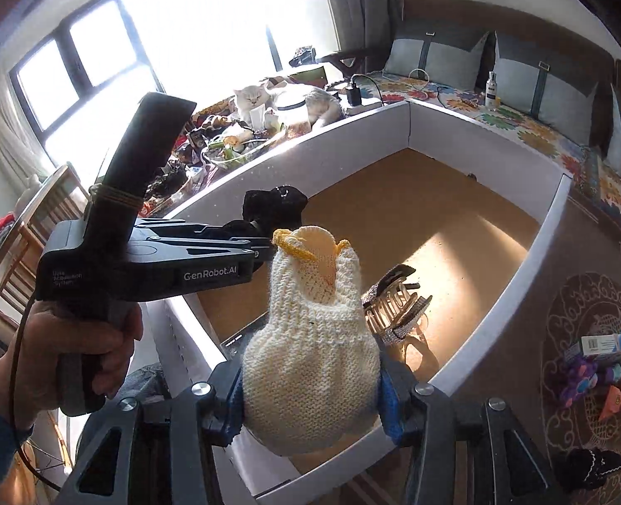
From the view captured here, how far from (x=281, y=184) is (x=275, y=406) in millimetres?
305

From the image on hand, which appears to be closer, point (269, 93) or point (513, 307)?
point (513, 307)

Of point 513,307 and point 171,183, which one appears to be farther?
point 171,183

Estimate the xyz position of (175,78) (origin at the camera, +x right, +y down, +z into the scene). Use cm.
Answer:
(-143.5, -190.4, 200.0)

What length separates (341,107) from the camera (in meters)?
0.79

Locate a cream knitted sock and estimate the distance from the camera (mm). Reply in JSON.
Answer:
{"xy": [310, 338], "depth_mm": 90}

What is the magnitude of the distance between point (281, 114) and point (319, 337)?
70.5 centimetres

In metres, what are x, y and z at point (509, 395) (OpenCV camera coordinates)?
(0.191, 0.130, 0.159)

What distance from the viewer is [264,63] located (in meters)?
2.40

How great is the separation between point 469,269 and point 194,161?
2.708 ft

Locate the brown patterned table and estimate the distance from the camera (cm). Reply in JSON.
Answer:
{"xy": [514, 363], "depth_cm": 17.7}

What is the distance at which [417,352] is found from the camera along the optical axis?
21.3cm

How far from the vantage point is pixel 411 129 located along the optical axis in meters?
0.41

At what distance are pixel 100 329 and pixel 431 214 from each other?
1.198 ft

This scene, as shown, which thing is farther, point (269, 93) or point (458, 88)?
point (458, 88)

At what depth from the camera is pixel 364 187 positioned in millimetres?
380

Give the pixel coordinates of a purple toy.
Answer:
(581,379)

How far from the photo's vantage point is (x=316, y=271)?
0.365 ft

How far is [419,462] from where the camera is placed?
0.147 ft

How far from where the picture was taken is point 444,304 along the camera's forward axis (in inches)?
9.29

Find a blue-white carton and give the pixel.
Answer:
[610, 342]
